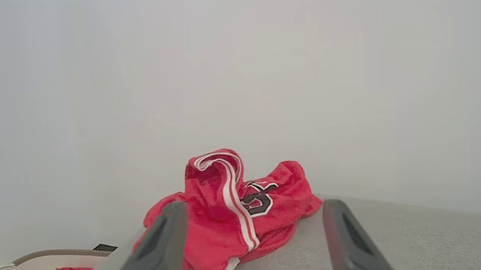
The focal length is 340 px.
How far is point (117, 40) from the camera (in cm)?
73.3
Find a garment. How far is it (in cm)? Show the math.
Pixel: (243, 214)
Opposite edges: (190, 159), (271, 251)
Apparent size = sqrt((271 - 190)**2 + (251 - 159)**2) = 123 px
Physical size ~ 13.8 cm
Distance from the camera = focal length * physical size / apparent size = 340 * 13.8 / 123 = 38.1 cm
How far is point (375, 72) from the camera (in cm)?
62.6
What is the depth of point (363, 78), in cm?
63.5
